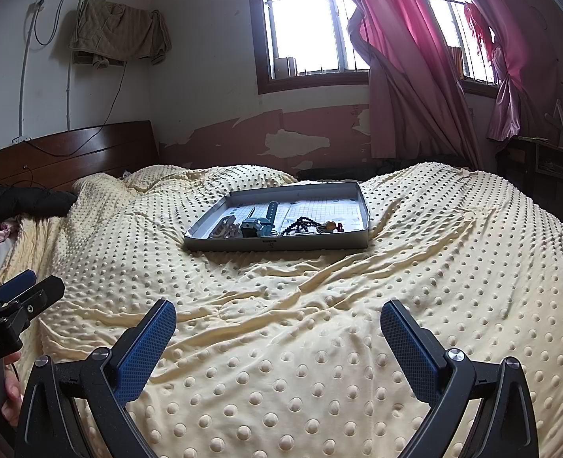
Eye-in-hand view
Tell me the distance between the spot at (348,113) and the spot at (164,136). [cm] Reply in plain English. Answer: I'd say 129.0cm.
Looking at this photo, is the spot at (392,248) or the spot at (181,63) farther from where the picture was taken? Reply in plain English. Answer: The spot at (181,63).
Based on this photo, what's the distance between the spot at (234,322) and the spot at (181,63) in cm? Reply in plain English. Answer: Roughly 177.9cm in a straight line.
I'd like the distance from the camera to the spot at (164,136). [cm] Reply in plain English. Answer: 156.1cm, roughly.
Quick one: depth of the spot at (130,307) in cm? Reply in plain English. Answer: Approximately 26.8cm.
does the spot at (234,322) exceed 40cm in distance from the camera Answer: no
